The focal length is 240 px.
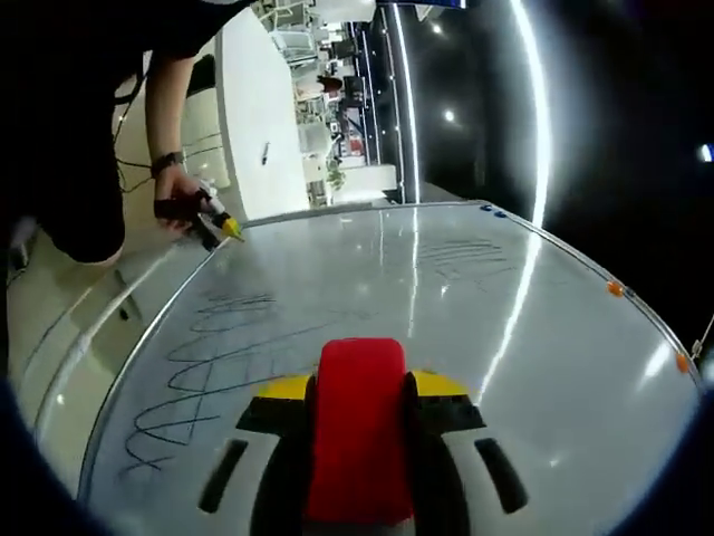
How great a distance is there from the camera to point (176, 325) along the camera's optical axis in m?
0.187

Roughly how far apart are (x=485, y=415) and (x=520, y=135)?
97.69 inches

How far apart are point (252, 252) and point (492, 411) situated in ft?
1.152

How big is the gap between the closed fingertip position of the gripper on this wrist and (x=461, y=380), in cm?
5.6

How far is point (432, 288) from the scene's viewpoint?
220 millimetres

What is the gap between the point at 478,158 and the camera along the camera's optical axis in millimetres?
2390

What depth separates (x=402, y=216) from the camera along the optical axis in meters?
0.438

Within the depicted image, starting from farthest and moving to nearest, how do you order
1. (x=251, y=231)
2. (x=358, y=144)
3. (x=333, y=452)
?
(x=358, y=144) > (x=251, y=231) > (x=333, y=452)

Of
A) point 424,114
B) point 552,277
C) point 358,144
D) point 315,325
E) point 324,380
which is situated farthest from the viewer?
point 358,144

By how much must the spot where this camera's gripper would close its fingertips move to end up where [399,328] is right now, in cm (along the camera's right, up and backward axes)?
(2.1, 1.1, -4.9)

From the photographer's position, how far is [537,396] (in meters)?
0.100

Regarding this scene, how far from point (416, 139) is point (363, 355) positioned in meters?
4.554

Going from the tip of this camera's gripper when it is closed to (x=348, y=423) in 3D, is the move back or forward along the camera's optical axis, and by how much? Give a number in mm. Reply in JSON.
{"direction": "back", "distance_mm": 43}

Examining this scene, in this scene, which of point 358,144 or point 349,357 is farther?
point 358,144

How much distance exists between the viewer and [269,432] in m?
0.062

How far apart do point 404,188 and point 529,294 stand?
5373 millimetres

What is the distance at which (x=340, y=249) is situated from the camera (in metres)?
0.314

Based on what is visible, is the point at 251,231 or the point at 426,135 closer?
the point at 251,231

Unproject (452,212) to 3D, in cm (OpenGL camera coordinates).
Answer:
(19.1, 12.0, -44.4)

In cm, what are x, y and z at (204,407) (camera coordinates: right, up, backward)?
(-10.5, -9.2, -11.4)

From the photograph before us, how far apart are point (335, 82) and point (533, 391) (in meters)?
3.624

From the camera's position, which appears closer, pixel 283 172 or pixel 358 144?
pixel 283 172

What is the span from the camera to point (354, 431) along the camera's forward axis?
8.1 cm

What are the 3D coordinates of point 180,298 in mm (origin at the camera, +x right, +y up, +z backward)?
(-226, -34, -232)

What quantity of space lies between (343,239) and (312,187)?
395.2 cm

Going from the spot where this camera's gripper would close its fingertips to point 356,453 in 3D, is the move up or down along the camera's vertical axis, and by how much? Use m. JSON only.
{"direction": "down", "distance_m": 0.017}

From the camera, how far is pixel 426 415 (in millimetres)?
72
